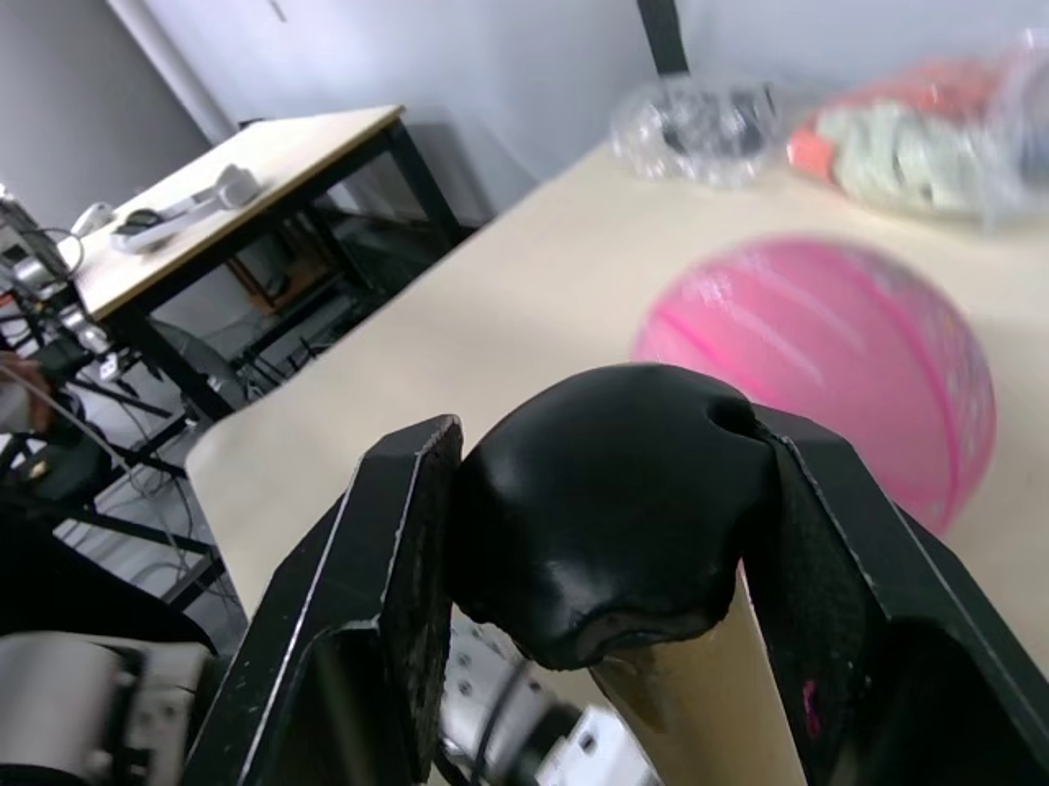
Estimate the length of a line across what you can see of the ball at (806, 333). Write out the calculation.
Actual size ≈ 15.4 cm
Edges: (694, 268), (992, 441)
Size in pixels = √((992 - 694)² + (441 - 268)²) = 345 px
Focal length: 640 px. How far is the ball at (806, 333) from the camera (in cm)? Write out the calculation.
Depth = focal length × actual size / size in pixels = 640 × 15.4 / 345 = 28.6 cm
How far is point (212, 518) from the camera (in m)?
0.647
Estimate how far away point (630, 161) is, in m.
0.776
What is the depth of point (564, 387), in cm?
9.4
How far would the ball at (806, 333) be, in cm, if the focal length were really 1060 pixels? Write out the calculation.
Depth = focal length × actual size / size in pixels = 1060 × 15.4 / 345 = 47.3 cm
